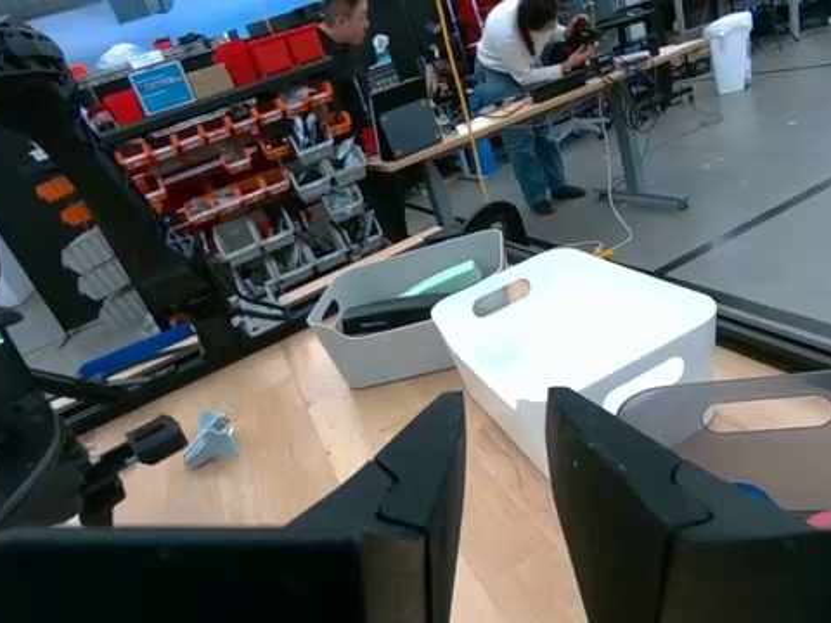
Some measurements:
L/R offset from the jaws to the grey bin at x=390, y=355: left 0.07 m
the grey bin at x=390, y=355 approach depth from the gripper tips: 0.38 m
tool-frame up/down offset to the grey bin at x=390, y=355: down 0.16 m
